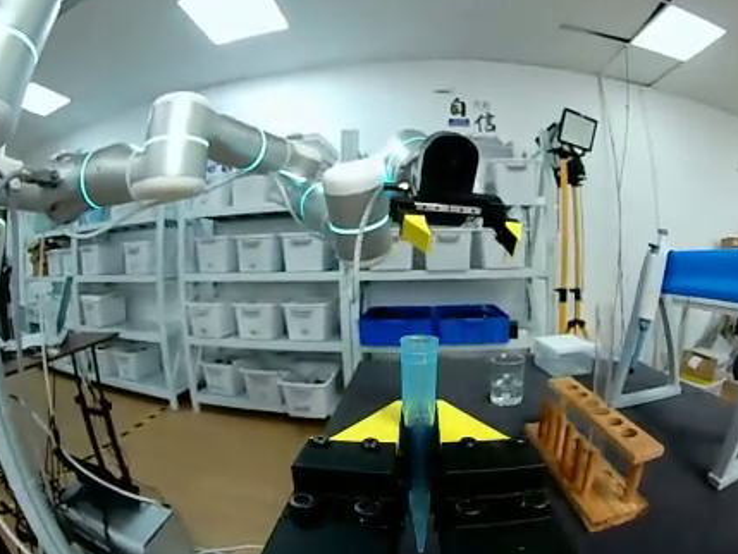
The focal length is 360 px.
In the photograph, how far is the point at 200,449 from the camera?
5.728 feet

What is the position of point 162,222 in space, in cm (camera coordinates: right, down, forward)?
(-147.0, -36.8, 224.8)

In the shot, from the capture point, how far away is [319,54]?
2.447m

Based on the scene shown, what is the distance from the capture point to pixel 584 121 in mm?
1604

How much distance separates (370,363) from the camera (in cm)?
91.8

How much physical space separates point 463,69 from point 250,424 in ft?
9.852

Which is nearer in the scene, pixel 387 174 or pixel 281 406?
pixel 387 174

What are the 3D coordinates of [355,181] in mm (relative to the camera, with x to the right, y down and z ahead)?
(-23, -145, 543)

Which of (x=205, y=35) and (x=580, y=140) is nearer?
(x=580, y=140)

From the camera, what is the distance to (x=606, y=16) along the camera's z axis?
1.531 metres

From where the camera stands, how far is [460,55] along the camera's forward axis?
2410 mm

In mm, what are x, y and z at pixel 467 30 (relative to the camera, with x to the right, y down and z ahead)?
(623, -1739, 2052)

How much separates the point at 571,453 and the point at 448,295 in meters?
2.267

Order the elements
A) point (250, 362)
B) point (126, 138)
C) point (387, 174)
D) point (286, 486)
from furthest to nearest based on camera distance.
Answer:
point (126, 138) > point (250, 362) > point (286, 486) > point (387, 174)

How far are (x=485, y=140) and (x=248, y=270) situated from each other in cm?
190.3

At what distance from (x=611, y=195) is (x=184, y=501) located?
3.384m

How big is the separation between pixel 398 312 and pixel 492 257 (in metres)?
0.781

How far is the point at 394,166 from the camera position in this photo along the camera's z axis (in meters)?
0.527

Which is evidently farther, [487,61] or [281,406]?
[487,61]

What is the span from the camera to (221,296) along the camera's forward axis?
271.2 centimetres

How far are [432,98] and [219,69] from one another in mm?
1821

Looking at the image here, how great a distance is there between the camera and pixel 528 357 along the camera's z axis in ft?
2.847

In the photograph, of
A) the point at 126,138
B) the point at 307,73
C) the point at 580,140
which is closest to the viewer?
the point at 580,140
